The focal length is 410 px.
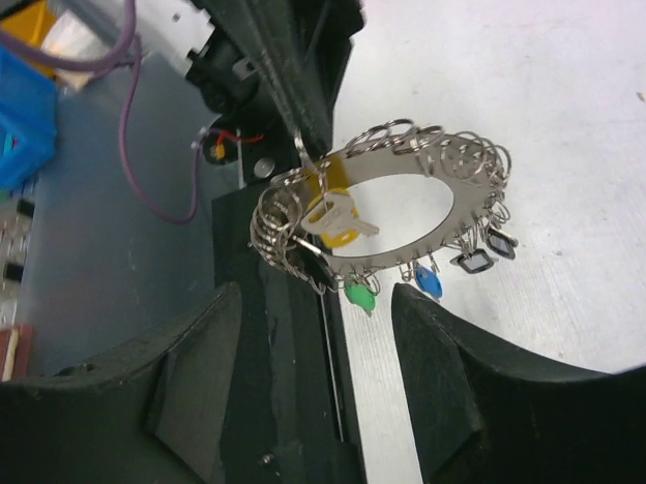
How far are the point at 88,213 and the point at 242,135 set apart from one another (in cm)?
30.1

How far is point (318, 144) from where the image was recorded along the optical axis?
17.4cm

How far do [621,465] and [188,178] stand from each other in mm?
610

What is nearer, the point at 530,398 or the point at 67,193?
the point at 530,398

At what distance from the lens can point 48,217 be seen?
691 mm

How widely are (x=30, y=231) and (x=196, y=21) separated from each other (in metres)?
0.503

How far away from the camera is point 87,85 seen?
0.790 meters

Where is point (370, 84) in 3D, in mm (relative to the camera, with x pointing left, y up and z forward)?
(-62, 209, 537)

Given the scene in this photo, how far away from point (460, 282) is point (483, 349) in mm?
339

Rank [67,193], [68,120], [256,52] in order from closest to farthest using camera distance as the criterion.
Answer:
[256,52], [67,193], [68,120]

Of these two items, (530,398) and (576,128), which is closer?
(530,398)

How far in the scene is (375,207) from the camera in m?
0.471

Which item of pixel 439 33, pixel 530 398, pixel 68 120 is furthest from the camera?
pixel 68 120

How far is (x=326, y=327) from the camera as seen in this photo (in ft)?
1.455

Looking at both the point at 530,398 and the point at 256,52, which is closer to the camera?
the point at 530,398

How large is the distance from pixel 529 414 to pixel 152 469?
6.3cm

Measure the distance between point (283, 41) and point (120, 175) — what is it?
58.0cm

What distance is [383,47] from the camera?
0.551 m

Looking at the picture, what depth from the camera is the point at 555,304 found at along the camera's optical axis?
1.211 ft

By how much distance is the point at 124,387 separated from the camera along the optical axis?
0.203 feet

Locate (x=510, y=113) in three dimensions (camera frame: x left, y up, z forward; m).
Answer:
(-0.209, 0.143, 0.450)

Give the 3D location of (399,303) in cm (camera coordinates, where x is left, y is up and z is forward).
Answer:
(-2.5, -2.0, 13.3)

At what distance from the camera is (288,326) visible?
0.458 metres
